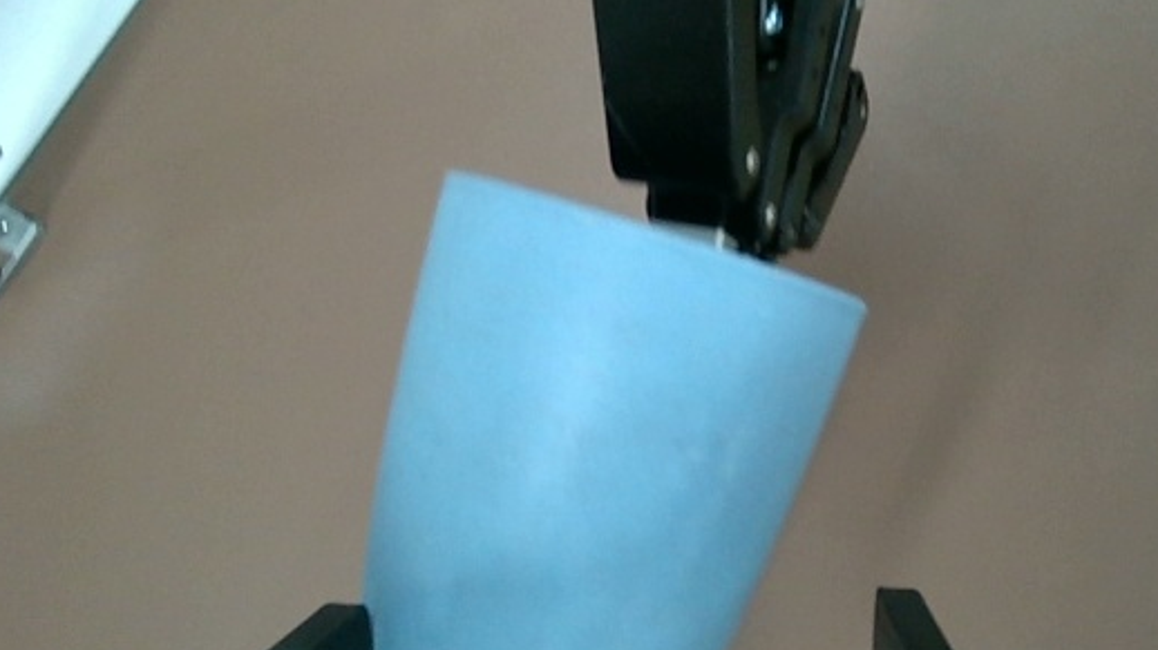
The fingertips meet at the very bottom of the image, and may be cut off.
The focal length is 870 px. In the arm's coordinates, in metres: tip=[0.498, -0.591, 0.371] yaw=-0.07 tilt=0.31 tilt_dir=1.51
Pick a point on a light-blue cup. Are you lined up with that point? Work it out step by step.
Light-blue cup: at (615, 392)
Spot straight below the gripper: (621, 640)
Offset right in the picture: about 0.002 m
Offset up in the picture: about 0.042 m
Picture right, in the arm's axes = (cos(yaw), sin(yaw)) = (cos(-0.07), sin(-0.07)) = (0.998, -0.070)
Picture up, in the arm's axes = (-sin(yaw), cos(yaw)) = (0.070, 0.998)
Move = offset right * picture right + offset up * picture up = 0.002 * (0.998, -0.070) + 0.042 * (0.070, 0.998) = (0.005, 0.042) m
Target = tip + move = (0.498, -0.591) + (0.005, 0.042) = (0.503, -0.549) m
Distance to move = sqrt(0.005^2 + 0.042^2) = 0.042 m
Lined up (within 0.02 m)? 0.042 >= 0.02, so no
